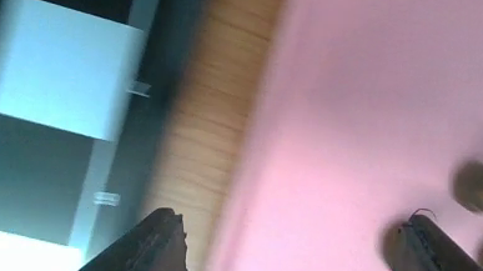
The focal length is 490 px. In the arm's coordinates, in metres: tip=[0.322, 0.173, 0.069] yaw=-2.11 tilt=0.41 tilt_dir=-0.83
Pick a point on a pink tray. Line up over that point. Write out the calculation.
Pink tray: at (453, 31)
Going straight down, the gripper lands at: (273, 166)
Error right in the image ≈ 0.056 m
Error up in the image ≈ 0.042 m
Image right, in the arm's axes = (cos(yaw), sin(yaw)) = (cos(-2.11), sin(-2.11)) = (-0.513, -0.858)
Image up, in the arm's axes = (-sin(yaw), cos(yaw)) = (0.858, -0.513)
Move = error right × image right + error up × image up = 0.056 × (-0.513, -0.858) + 0.042 × (0.858, -0.513) = (0.007, -0.070) m
Target = tip + move = (0.322, 0.173) + (0.007, -0.070) = (0.329, 0.103) m
Length of the move = √(0.007² + (-0.070)²) = 0.070 m
Lined up already (within 0.02 m)? 0.070 ≥ 0.02, so no
